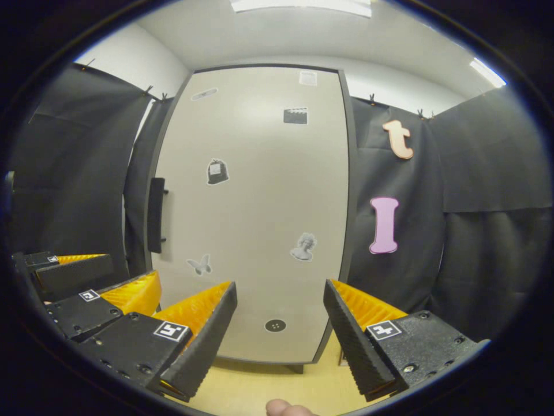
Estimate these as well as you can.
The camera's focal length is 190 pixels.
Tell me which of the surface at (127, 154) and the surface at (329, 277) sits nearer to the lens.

The surface at (329, 277) is closer.

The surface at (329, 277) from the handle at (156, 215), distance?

Roughly 32.4 cm in a straight line.

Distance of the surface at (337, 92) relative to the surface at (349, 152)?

roughly 16.5 cm

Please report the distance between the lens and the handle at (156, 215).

Looks like 27.4 cm.

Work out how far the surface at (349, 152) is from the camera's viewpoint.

28.9 cm from the camera.

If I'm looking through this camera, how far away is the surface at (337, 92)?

Somewhere near 30.1 cm.

